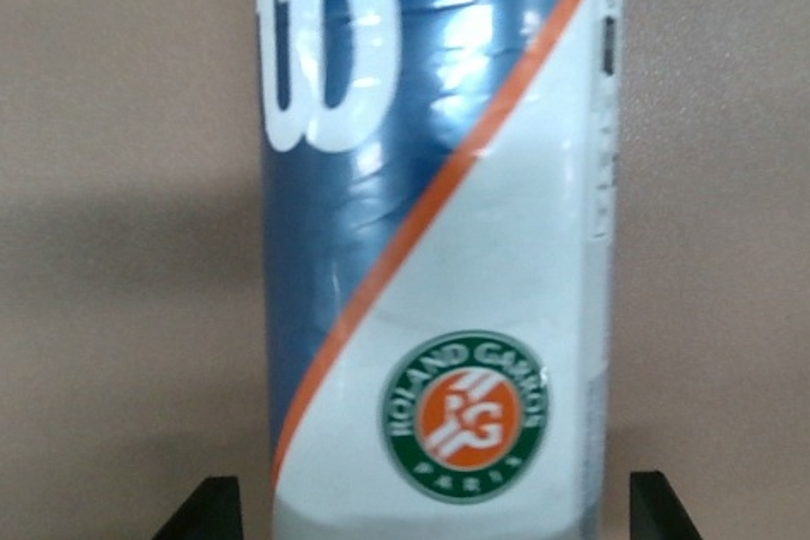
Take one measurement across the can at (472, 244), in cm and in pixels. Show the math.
Physical size ~ 6.2 cm
Edges: (265, 244), (612, 244)
Apparent size = 612 - 265 = 347 px
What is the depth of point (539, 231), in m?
0.108
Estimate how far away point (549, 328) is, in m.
0.111
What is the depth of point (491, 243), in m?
0.106
